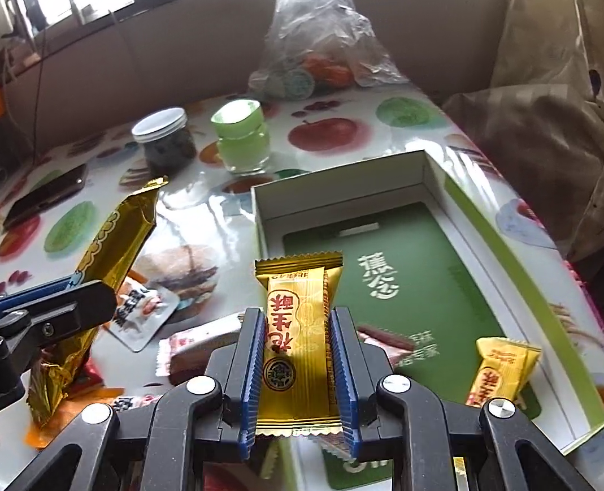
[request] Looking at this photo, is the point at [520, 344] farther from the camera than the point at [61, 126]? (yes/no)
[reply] no
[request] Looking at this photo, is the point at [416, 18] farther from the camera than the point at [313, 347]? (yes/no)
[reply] yes
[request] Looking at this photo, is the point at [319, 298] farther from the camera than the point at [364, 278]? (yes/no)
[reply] no
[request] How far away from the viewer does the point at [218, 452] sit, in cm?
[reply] 6.6
